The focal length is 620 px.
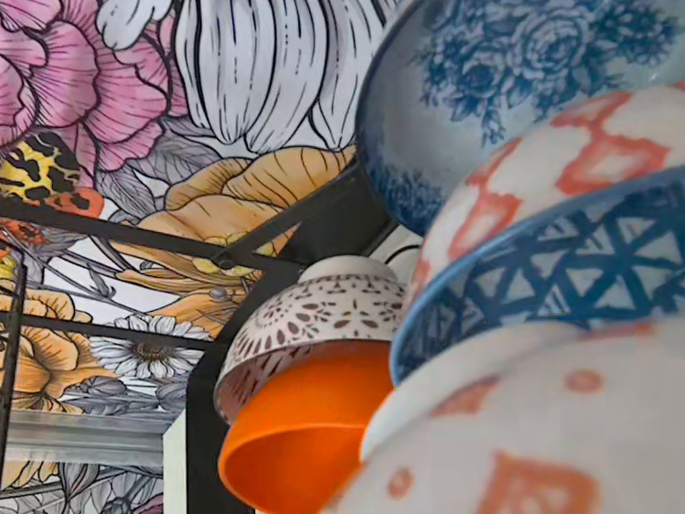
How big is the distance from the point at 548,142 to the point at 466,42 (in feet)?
0.347

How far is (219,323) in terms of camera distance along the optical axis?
0.564 metres

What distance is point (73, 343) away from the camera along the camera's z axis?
554 millimetres

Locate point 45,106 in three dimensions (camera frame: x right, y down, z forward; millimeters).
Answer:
(-171, -79, 340)

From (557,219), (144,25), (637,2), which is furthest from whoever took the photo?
(144,25)

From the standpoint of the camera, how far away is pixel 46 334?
534mm

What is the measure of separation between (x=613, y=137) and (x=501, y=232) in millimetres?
25

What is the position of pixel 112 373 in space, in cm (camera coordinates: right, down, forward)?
(-24.6, 11.7, 61.5)

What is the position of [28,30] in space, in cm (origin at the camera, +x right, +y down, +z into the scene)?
(-16.0, -10.6, 30.3)

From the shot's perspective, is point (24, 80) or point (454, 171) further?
point (24, 80)

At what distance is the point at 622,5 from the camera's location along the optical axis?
0.713 feet

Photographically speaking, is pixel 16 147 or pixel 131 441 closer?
pixel 16 147

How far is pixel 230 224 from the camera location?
1.484 feet

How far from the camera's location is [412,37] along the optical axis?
0.203m

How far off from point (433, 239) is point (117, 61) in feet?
0.815

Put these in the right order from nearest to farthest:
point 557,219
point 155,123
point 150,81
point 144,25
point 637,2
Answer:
1. point 557,219
2. point 637,2
3. point 144,25
4. point 150,81
5. point 155,123

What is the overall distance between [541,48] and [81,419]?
0.640 m

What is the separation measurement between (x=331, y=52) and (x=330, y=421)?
0.213 m

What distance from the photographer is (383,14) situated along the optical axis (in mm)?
336

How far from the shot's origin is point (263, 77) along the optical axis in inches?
13.87

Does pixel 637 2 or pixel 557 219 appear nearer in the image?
pixel 557 219

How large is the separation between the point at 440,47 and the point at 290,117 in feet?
0.560

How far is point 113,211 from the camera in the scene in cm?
41.9
